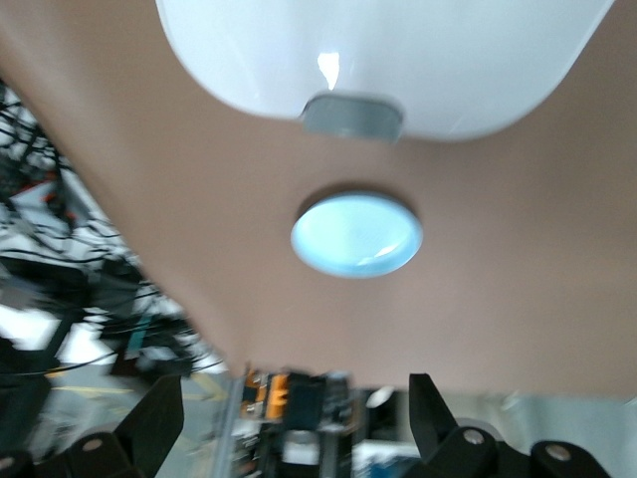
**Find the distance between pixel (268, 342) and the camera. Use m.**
0.959 m.

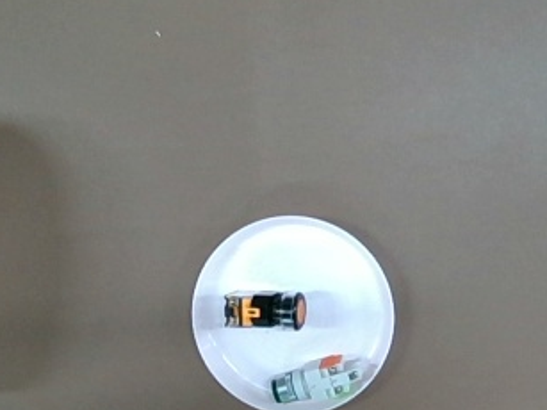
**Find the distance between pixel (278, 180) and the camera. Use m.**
0.639 m.

